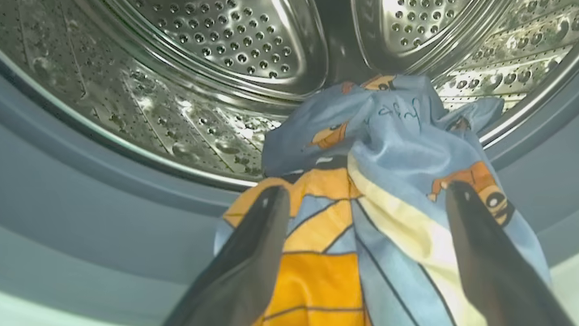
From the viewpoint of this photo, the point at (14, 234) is 14.4 centimetres away.
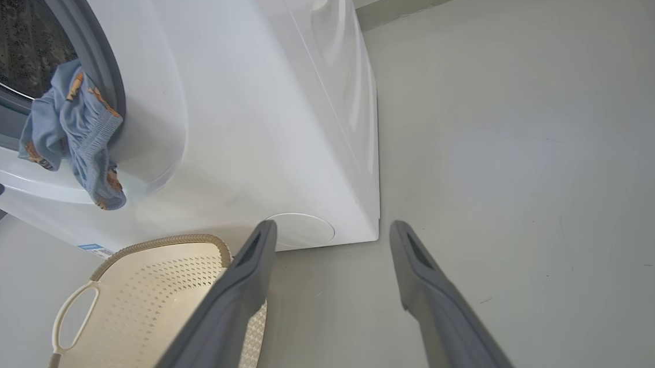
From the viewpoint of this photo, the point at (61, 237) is 49.0 centimetres away.
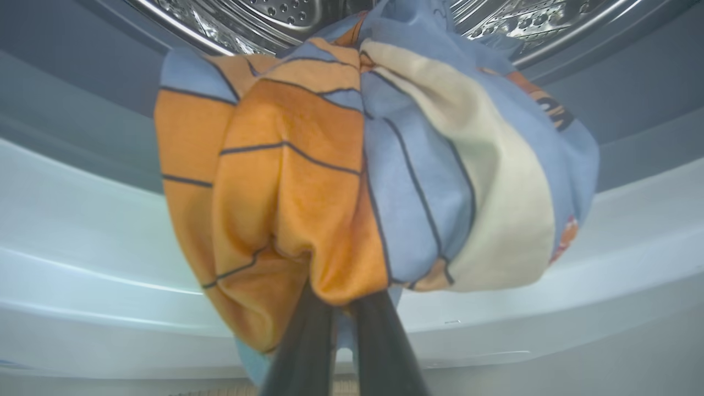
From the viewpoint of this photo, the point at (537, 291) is 13.7 centimetres away.
